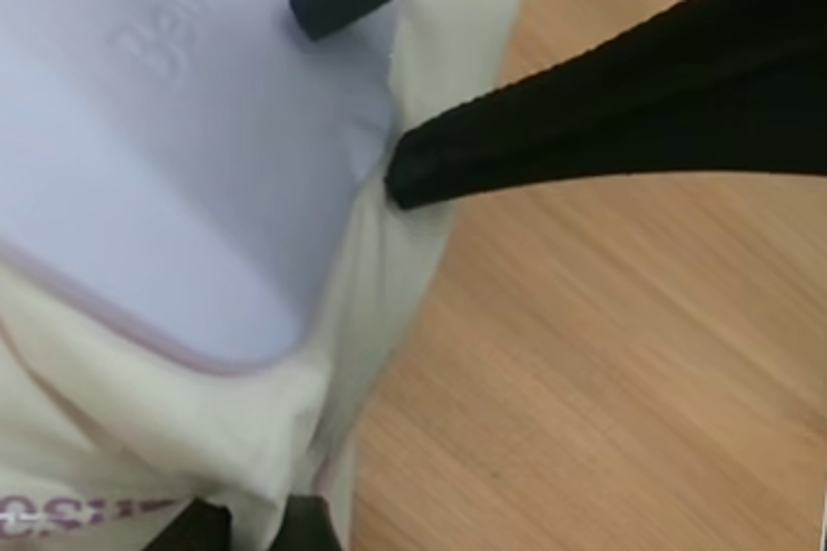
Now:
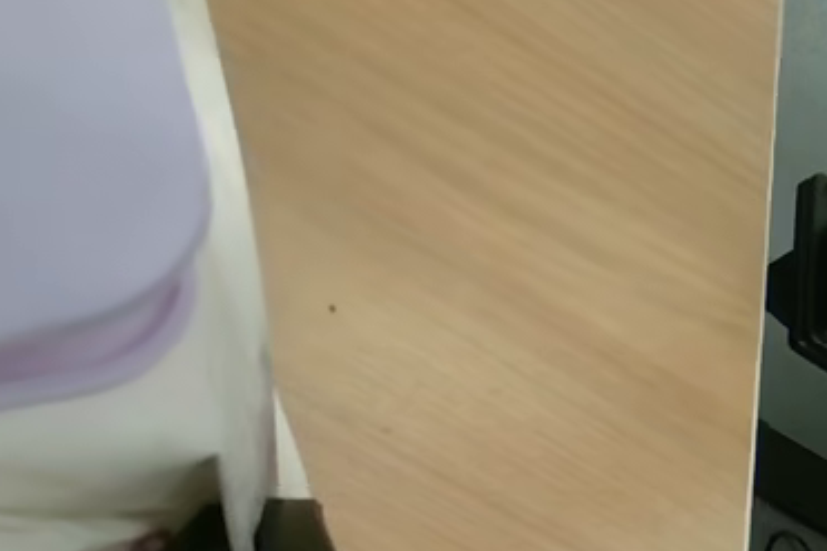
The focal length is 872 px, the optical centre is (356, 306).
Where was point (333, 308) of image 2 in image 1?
[463, 357]
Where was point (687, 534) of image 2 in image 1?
out of view
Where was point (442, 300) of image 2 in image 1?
[552, 366]
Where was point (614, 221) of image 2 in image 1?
[706, 325]
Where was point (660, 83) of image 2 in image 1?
[753, 208]
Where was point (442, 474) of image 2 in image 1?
[542, 525]
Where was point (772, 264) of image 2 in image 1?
out of view
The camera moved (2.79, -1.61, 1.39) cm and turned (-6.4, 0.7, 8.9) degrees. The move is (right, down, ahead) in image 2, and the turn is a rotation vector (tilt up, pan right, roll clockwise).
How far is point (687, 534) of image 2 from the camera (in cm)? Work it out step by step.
In image 1: out of view, so can't triangulate
Depth ≈ 21.8 cm
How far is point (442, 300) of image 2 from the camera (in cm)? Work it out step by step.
In image 1: (552, 366)
Lens distortion: small
With the camera's turn undone = (552, 366) rotated by (6.4, -0.7, -8.9) degrees = (540, 239)
Disparity in x = 540 - 442 = 98 px
Pixels from centre = 540 - 356 = 184 px
Depth = (focal length × move right - pixels from centre × move ahead) / disparity = (872 × 2.79 - 184 × 1.39) / 98 = (2432.88 - 255.76) / 98 = 2177.12 / 98 = 22.2 cm
